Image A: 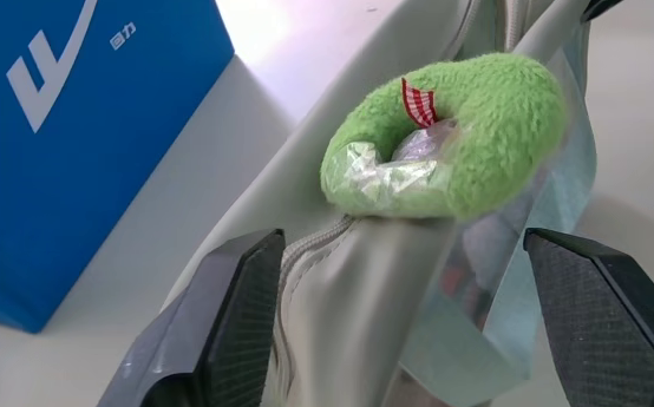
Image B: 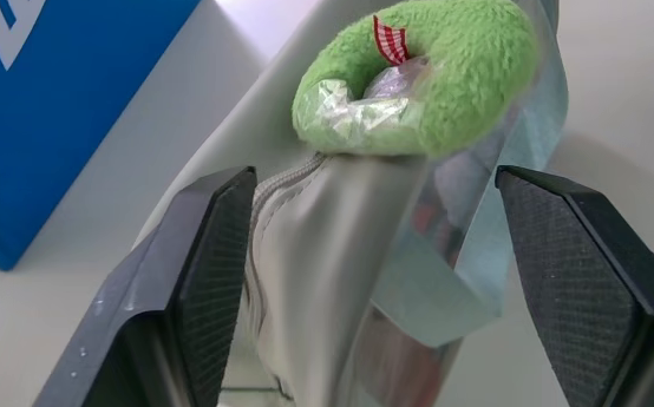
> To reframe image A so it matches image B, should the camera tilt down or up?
Down.
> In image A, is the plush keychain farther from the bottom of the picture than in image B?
No.
